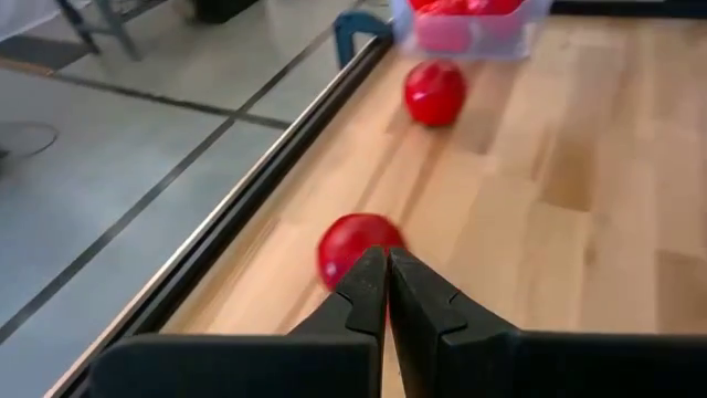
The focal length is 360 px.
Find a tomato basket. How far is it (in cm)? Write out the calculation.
Location: (450, 37)
Endpoints: (393, 29), (538, 29)
Size in the image = 538 - 393 = 145 px
Real size ~ 18.5 cm
Distance from the camera = focal length * real size / size in the image = 360 * 18.5 / 145 = 45.9 cm
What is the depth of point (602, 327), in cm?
23.0
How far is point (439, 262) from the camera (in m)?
0.280
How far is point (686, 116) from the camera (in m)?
0.344
